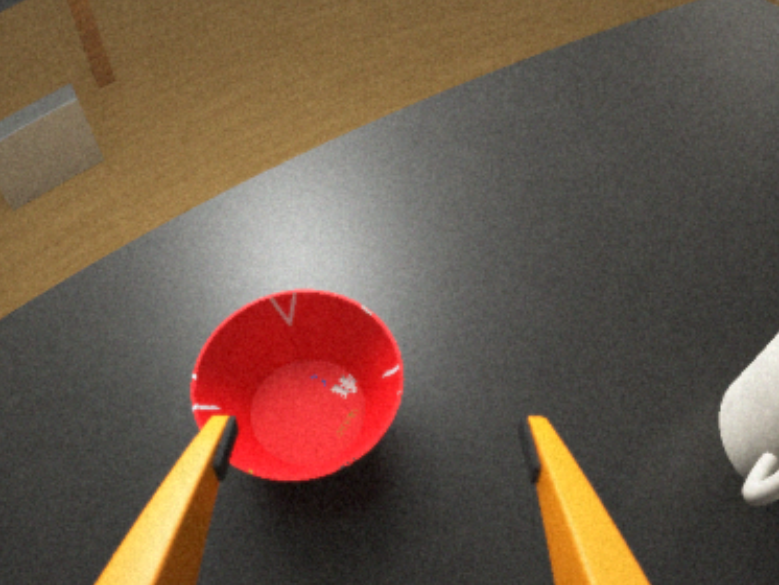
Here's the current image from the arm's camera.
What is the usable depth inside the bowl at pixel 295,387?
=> around 1.3 in
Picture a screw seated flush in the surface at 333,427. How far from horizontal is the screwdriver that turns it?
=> around 90°
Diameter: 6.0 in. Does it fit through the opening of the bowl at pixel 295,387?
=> nope
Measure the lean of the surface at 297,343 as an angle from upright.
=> around 29°
